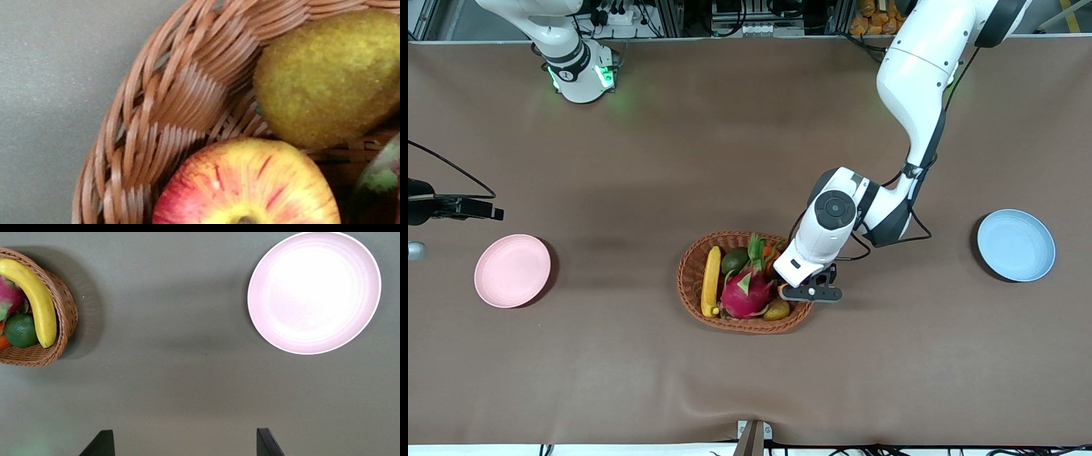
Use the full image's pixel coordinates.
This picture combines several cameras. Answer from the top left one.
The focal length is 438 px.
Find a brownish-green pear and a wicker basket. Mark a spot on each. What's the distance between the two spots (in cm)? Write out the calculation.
Brownish-green pear: at (338, 74), depth ≈ 15.6 cm
Wicker basket: at (182, 76), depth ≈ 15.6 cm
Gap in the image plane ≈ 5.6 cm
Depth gap = 15.6 − 15.6 = 0.0 cm
Distance = √(gap in the image plane² + depth gap²) = √(5.6² + 0.0²) = 5.6 cm
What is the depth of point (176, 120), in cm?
16.6
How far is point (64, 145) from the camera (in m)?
0.21
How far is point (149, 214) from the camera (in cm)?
16.7
